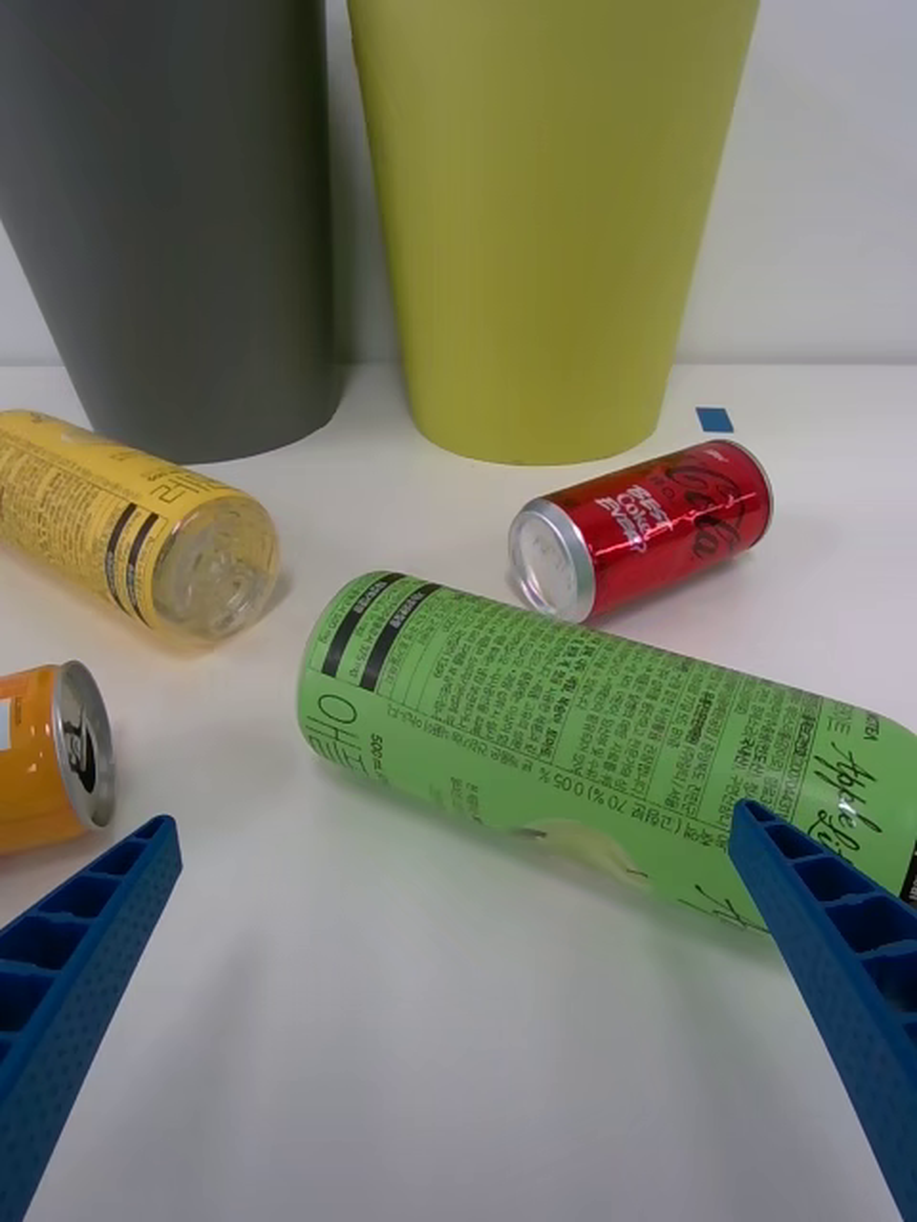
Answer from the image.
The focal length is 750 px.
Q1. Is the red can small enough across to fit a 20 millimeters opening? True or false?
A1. False.

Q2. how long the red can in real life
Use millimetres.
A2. 114

